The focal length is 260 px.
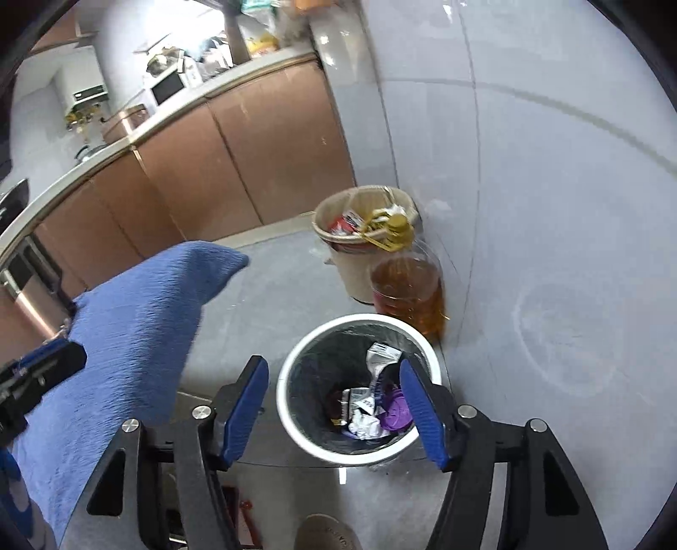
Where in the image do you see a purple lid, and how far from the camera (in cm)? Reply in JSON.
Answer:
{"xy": [394, 413], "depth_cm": 43.5}

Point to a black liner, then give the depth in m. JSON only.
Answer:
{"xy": [291, 372], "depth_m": 0.407}

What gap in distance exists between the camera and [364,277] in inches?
27.17

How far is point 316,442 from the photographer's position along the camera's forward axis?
0.324m

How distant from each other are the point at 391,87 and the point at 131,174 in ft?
3.573

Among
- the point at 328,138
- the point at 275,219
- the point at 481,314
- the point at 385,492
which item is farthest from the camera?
the point at 275,219

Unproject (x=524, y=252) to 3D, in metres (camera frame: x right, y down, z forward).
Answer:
(0.166, -0.036, 0.182)

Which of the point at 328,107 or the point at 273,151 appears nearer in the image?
the point at 328,107

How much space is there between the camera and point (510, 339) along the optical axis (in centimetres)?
23.3

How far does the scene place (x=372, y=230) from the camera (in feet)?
1.640

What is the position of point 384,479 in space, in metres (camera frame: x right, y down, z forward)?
(0.109, 0.399, 0.449)

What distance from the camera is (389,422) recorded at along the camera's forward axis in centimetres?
42.5

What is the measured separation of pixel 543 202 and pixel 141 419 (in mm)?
407

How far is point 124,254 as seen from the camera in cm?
78.2

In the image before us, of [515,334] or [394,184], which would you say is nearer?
[515,334]

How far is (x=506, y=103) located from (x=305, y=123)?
87.7cm

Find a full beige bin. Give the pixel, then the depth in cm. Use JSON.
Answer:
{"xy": [350, 262], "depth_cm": 66.5}

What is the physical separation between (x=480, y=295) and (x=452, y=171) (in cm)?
17.7

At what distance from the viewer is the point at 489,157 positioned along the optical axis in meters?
0.194

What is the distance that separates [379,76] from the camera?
52.4cm
